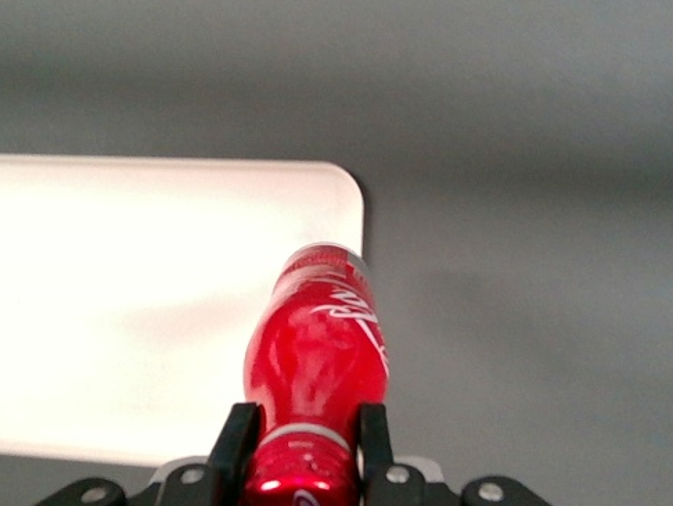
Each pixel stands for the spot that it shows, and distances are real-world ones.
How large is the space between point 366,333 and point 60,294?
383mm

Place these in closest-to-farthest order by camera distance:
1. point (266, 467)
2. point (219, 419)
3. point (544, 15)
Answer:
point (266, 467)
point (544, 15)
point (219, 419)

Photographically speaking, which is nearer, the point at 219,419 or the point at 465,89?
the point at 465,89

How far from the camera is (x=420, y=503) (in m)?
0.098

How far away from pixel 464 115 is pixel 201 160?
224 mm

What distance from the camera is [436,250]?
0.449 meters

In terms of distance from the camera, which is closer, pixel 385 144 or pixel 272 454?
pixel 272 454

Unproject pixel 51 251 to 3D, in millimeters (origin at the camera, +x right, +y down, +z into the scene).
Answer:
(-254, -1, 472)

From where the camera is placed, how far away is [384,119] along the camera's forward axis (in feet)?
1.457

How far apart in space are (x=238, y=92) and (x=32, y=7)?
7.76 inches

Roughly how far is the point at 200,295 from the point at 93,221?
116 mm

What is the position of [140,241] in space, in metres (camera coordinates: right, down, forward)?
(-0.172, -0.010, 0.466)

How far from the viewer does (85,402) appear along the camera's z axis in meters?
0.481

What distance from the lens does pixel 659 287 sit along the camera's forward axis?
1.438 ft

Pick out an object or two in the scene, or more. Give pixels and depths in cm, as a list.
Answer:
- tray (93,304): 47.3 cm

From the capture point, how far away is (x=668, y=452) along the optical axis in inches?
17.64

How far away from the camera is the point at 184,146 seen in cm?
45.7

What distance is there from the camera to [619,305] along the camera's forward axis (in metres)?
0.442
